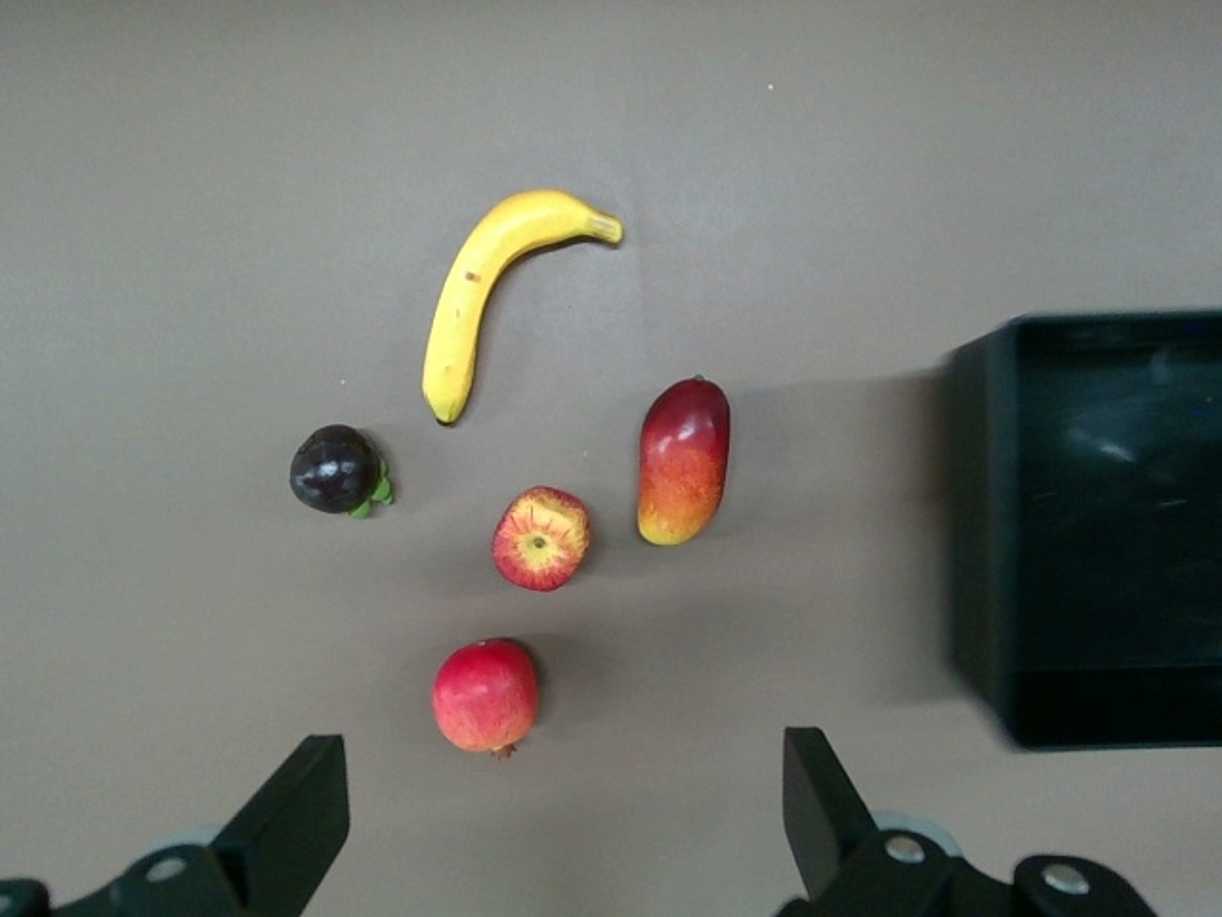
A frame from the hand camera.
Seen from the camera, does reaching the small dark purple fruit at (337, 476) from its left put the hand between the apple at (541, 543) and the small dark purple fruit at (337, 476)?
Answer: no
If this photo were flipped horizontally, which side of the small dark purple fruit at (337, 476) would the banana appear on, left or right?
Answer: left
